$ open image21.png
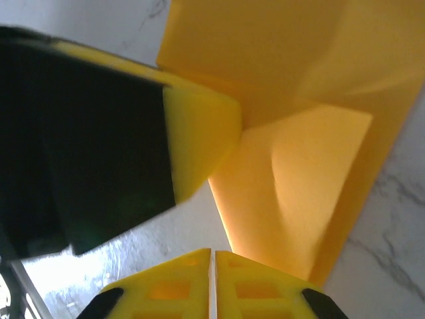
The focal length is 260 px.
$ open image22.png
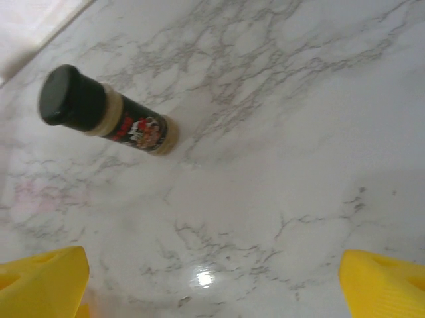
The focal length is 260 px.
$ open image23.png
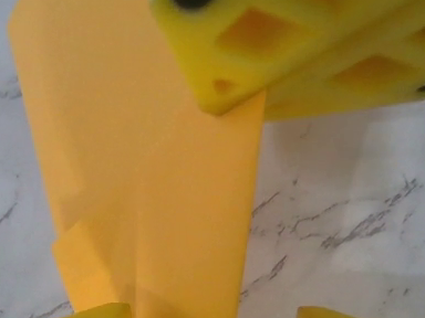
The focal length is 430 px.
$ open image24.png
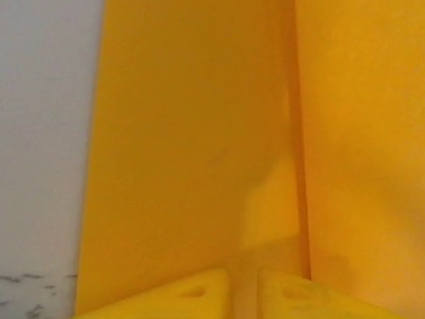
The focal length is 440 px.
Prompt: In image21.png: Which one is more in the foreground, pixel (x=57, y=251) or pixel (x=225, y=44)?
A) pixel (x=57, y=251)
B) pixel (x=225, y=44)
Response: A) pixel (x=57, y=251)

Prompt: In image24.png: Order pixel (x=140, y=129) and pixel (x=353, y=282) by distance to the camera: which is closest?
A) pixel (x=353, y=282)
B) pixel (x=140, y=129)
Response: B) pixel (x=140, y=129)

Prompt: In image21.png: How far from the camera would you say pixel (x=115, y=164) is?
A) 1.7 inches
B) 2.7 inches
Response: B) 2.7 inches

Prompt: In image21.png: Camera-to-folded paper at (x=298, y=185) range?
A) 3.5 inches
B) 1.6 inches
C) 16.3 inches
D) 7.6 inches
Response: A) 3.5 inches

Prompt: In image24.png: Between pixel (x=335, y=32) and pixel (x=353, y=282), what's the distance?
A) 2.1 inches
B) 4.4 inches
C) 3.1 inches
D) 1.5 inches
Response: A) 2.1 inches

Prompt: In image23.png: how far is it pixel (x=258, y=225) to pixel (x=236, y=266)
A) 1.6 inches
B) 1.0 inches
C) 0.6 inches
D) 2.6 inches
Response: A) 1.6 inches

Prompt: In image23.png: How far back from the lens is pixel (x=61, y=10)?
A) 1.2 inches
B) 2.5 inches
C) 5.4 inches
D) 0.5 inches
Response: C) 5.4 inches

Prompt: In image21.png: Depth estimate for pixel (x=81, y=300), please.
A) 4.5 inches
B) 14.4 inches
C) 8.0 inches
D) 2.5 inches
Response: C) 8.0 inches

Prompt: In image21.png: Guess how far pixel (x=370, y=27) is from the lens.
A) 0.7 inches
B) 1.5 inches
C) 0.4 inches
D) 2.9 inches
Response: D) 2.9 inches

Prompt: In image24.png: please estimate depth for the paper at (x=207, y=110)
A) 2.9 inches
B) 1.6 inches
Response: A) 2.9 inches

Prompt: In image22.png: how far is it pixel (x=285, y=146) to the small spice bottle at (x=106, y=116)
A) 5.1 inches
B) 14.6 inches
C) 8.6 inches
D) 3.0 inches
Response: A) 5.1 inches

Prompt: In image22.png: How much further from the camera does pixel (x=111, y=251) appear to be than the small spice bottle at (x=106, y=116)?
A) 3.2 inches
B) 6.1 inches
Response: A) 3.2 inches

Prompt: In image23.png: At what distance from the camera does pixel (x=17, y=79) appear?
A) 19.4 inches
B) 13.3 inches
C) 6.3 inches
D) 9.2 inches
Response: C) 6.3 inches

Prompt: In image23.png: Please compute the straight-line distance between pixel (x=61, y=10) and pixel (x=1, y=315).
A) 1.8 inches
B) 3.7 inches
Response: B) 3.7 inches

